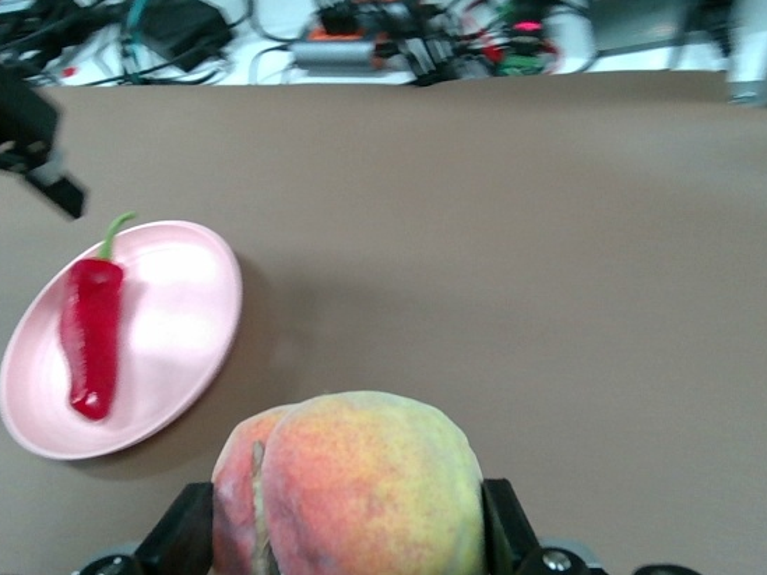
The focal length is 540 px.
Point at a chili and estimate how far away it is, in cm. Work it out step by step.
Location: (91, 335)
Endpoints: (61, 313), (118, 318)
Size in pixels = √((118 − 61)² + (318 − 313)²) = 57 px
True size ≈ 4.2 cm
Depth = focal length × true size / size in pixels = 540 × 4.2 / 57 = 39.8 cm
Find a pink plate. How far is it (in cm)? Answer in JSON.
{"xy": [171, 311], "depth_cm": 42.5}
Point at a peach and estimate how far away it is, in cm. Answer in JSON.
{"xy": [354, 479], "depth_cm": 12.3}
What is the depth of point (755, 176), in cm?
36.5
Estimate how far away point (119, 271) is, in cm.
44.2
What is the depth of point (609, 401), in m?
0.312
